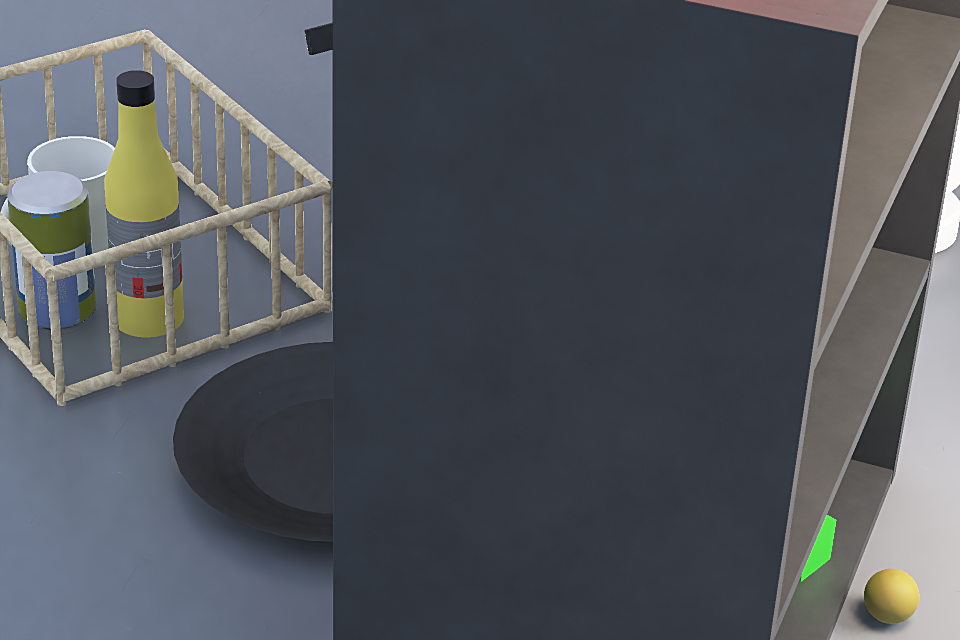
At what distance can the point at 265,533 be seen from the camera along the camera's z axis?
1.70m

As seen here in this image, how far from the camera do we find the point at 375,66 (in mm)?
1203

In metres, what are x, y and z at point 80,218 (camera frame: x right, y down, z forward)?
(-0.331, -0.084, 1.860)

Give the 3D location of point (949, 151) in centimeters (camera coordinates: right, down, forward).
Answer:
(33.5, -12.0, 160.4)

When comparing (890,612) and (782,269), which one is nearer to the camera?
(782,269)

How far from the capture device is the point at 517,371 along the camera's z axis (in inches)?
50.22

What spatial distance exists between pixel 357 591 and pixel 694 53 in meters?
0.46

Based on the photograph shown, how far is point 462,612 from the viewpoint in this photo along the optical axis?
4.566 ft

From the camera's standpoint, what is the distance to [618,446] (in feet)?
4.19

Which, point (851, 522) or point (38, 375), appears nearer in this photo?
point (851, 522)

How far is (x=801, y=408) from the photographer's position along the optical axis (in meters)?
1.22

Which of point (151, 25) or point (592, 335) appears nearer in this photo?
point (592, 335)

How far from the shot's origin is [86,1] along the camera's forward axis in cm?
241.5

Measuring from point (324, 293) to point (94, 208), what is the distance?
0.22 meters

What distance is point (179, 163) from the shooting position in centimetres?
211.7

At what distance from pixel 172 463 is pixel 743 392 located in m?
0.67

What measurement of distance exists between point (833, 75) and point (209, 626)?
0.71m
